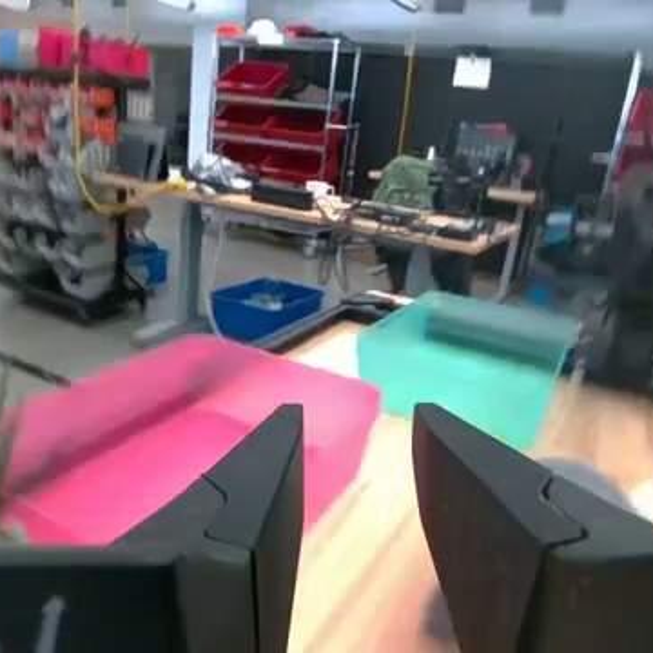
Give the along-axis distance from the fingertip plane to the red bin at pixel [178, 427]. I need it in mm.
Looks like 350 millimeters.
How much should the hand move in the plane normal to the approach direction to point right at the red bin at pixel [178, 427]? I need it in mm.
You'd move 123 millimeters left and 194 millimeters down.
